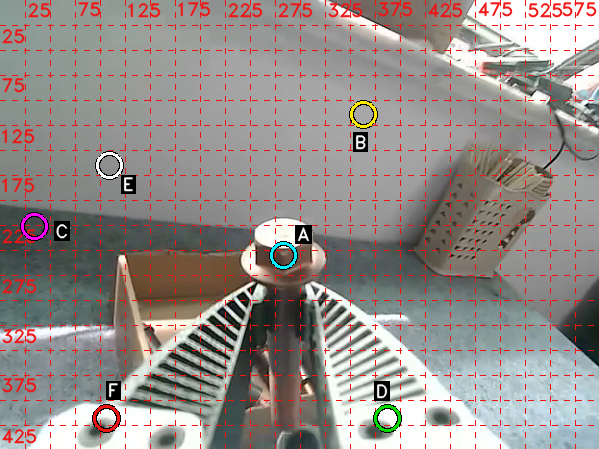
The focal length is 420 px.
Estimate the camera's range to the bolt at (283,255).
4.3 inches
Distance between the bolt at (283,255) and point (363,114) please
17.3 inches
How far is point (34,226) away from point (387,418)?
16.8 inches
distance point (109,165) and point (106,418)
15.8 inches
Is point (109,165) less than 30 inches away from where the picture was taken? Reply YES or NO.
YES
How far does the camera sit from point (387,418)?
2.9 inches
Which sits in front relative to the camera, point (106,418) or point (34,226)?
point (106,418)
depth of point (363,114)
20.3 inches
